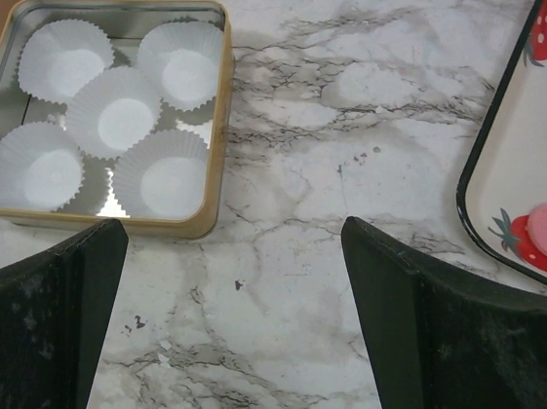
[request] From the camera's view, is it false that the white paper cup @ <34, 169> is to the left of the gripper?
[reply] no
[request] Sorting detections by x ascending, would the white paper cup @ <34, 169> come after or before an object sitting exactly at the image centre?
[reply] before
